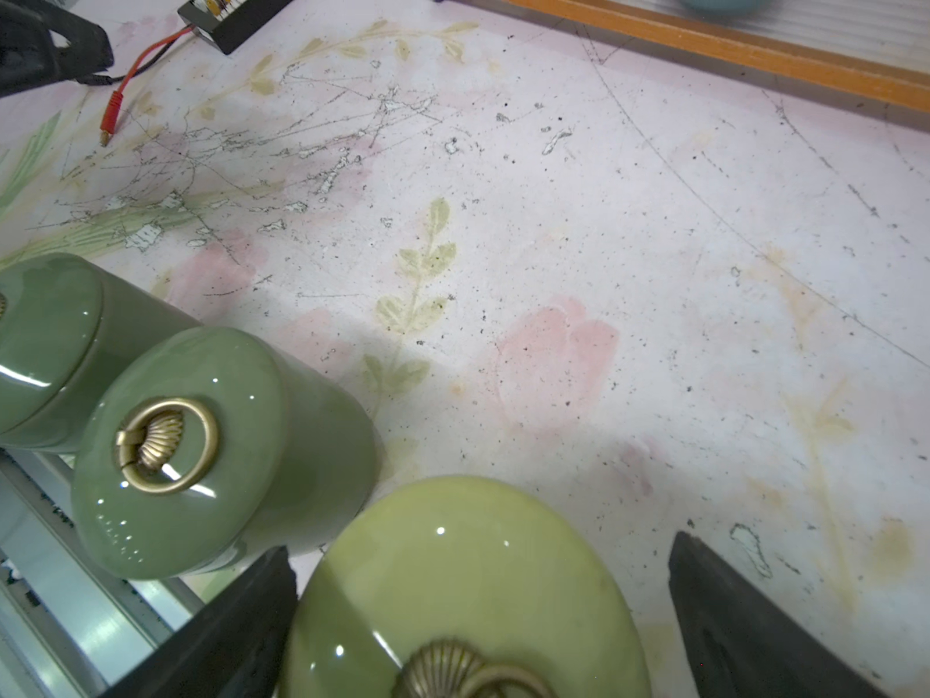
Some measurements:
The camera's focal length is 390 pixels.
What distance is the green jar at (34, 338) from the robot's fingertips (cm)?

The green jar at (34, 338) lies roughly 18.4 cm from the fingertips.

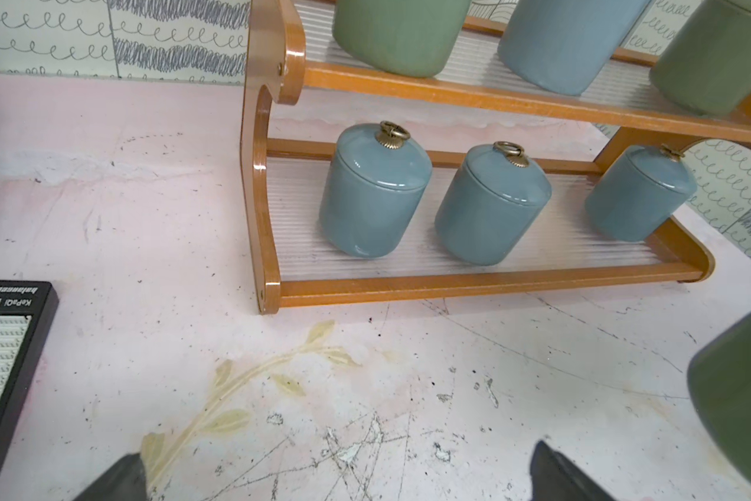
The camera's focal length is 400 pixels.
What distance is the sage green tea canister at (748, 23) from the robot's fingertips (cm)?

The sage green tea canister at (748, 23) lies roughly 43.1 cm from the fingertips.

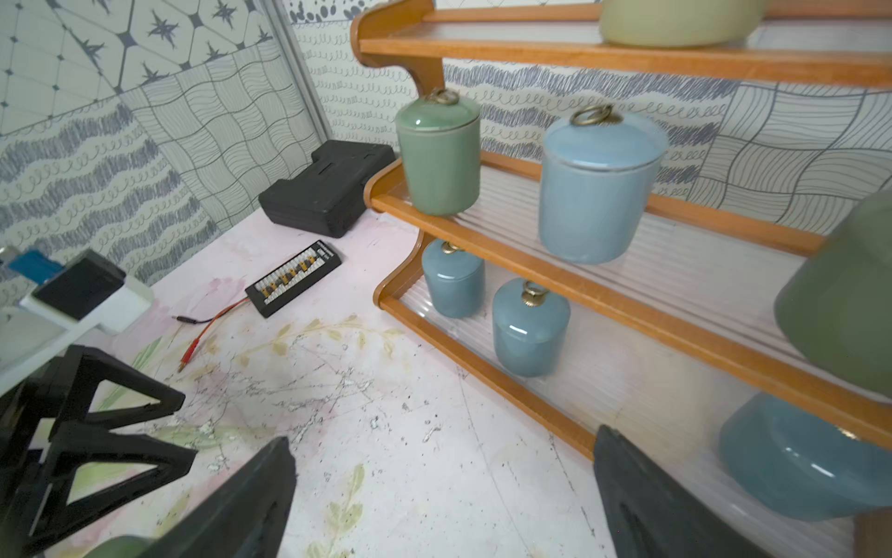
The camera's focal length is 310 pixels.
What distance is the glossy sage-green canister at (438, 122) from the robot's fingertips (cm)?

The glossy sage-green canister at (438, 122) lies roughly 24.0 cm from the fingertips.

